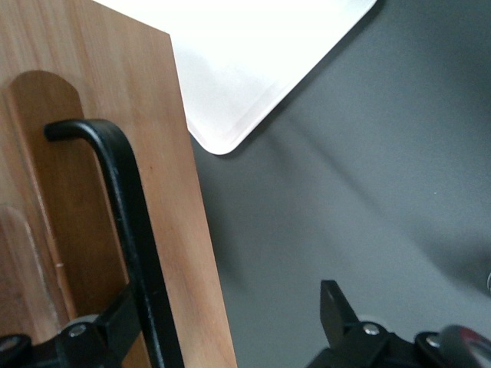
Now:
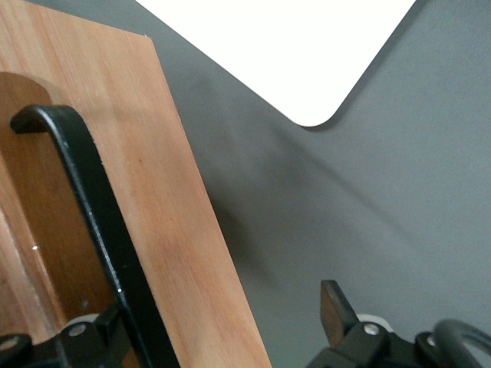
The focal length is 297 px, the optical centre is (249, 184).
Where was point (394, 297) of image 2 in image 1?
[263, 304]
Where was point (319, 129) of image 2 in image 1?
[223, 158]
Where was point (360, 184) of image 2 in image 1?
[249, 210]
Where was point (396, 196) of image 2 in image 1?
[274, 226]
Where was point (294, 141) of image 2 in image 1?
[202, 162]
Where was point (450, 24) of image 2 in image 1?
[329, 101]
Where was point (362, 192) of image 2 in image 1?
[249, 217]
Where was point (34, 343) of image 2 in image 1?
on the gripper
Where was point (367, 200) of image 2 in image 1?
[253, 224]
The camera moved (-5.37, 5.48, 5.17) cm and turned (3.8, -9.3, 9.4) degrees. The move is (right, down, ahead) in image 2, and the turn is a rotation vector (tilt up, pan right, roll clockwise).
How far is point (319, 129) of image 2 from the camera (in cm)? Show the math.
Same point in image 1: (223, 158)
Lens distortion: small
With the camera's turn undone = (223, 158) rotated by (-3.8, 9.3, -9.4) degrees = (269, 178)
Parallax in x = 269 − 319 = -50 px
Pixels from centre = 269 − 249 = 20 px
Depth = (focal length × move right − pixels from centre × move ahead) / parallax = (297 × (-5.37) − 20 × 5.17) / (-50) = (-1594.89 − 103.4) / (-50) = -1698.29 / (-50) = 34.0 cm
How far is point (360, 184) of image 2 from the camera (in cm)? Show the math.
Same point in image 1: (249, 210)
Lens distortion: small
With the camera's turn undone = (249, 210) rotated by (-3.8, 9.3, -9.4) degrees = (304, 226)
Parallax in x = 304 − 360 = -56 px
Pixels from centre = 304 − 249 = 55 px
Depth = (focal length × move right − pixels from centre × move ahead) / parallax = (297 × (-5.37) − 55 × 5.17) / (-56) = (-1594.89 − 284.35) / (-56) = -1879.24 / (-56) = 33.6 cm
